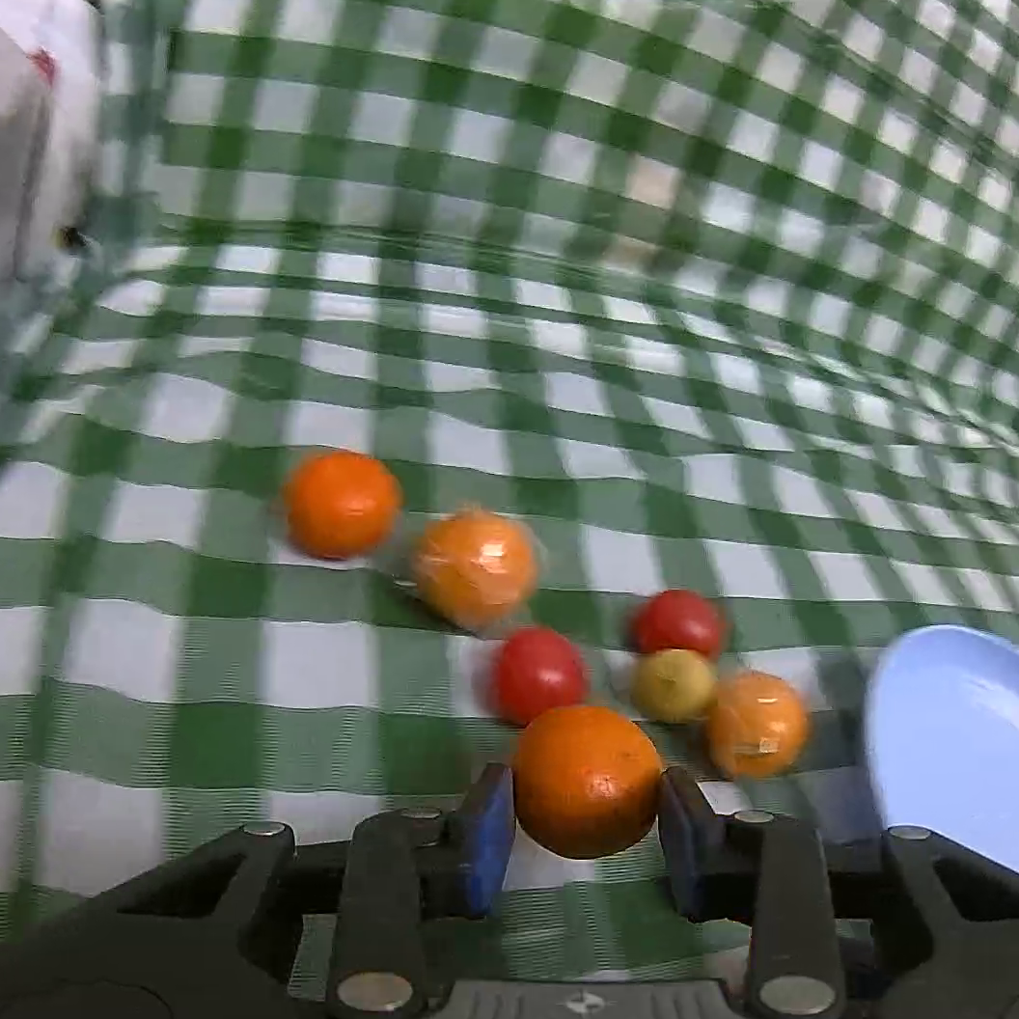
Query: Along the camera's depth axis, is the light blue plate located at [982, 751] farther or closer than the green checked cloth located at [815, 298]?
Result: closer
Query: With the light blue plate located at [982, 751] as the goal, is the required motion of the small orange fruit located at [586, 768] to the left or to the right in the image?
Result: right
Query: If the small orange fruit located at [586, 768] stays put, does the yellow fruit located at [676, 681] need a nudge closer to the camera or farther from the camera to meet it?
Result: closer
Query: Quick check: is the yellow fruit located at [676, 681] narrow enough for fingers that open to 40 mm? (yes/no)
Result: yes
